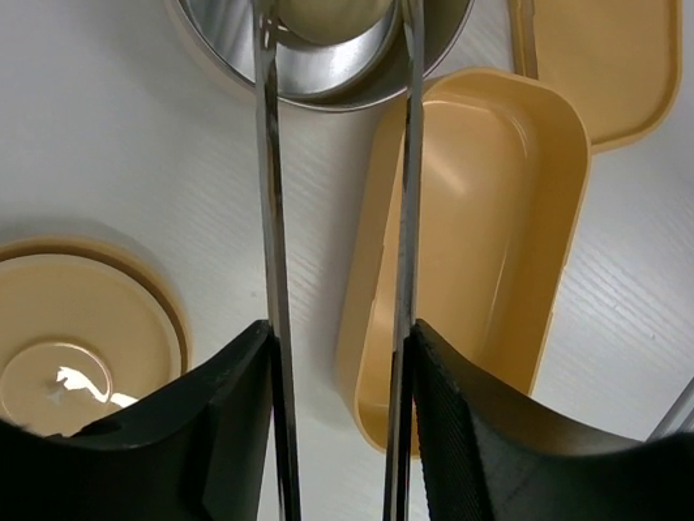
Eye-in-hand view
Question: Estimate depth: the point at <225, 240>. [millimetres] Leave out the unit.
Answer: 243

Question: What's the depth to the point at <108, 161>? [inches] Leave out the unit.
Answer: 9

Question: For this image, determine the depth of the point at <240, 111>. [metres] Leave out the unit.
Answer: 0.23

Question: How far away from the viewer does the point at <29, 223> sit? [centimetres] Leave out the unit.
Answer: 22

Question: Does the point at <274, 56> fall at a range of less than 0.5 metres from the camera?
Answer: yes

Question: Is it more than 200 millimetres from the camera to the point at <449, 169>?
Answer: yes

